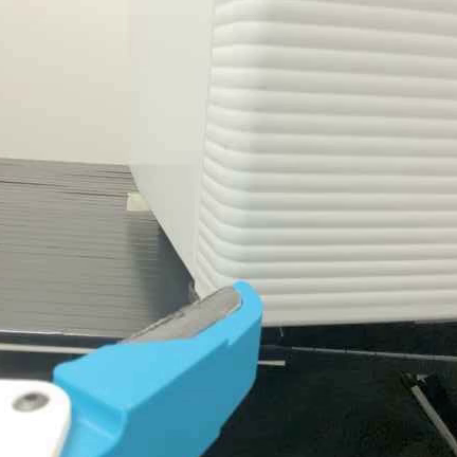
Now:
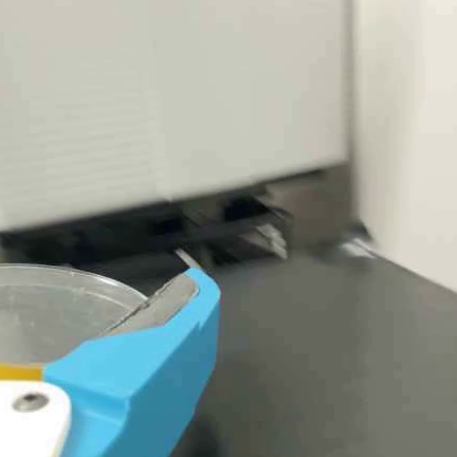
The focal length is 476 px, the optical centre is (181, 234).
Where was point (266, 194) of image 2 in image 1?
out of view
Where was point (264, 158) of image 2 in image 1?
out of view
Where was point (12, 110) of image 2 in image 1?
[303, 158]
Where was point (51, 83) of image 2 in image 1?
[378, 122]
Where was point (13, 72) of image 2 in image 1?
[326, 98]
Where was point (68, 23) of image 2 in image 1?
[443, 27]
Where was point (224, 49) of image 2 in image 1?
out of view
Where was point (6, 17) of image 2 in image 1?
[349, 3]
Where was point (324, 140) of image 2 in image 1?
out of view
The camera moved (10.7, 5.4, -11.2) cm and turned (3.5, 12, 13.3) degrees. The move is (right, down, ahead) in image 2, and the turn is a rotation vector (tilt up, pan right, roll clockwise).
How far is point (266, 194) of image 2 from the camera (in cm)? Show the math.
Match in image 1: out of view, so can't triangulate
Depth by eye: about 38.1 cm
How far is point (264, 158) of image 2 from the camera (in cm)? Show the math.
Match in image 1: out of view, so can't triangulate
Depth by eye: about 36.1 cm
